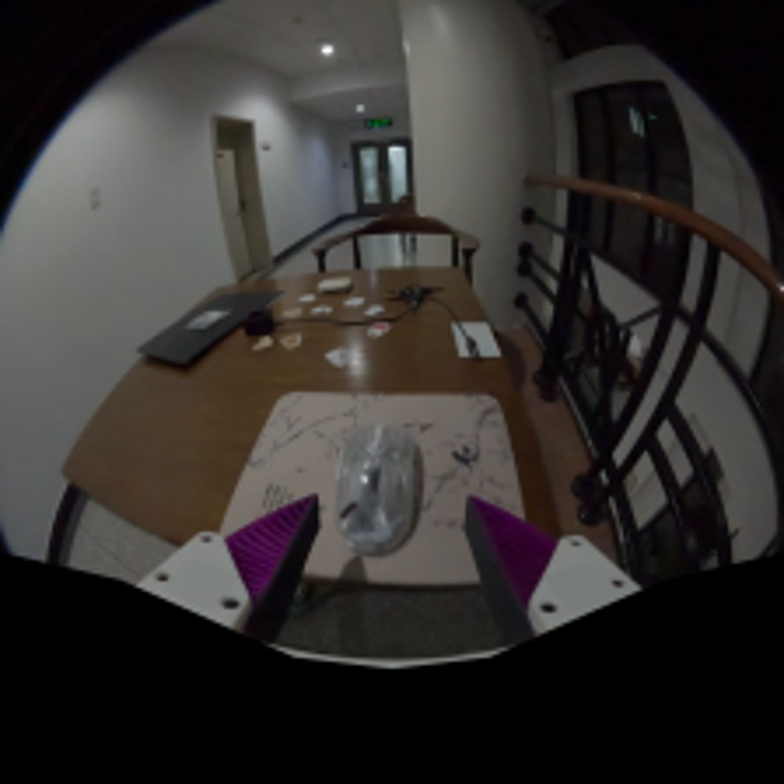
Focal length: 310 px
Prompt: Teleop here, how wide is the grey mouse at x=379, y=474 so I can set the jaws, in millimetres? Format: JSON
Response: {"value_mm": 65}

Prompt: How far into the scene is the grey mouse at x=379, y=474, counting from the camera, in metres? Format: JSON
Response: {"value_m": 0.239}

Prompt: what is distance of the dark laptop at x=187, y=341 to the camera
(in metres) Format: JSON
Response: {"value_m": 0.502}

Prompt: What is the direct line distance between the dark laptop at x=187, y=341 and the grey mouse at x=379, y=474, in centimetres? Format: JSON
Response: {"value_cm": 50.4}

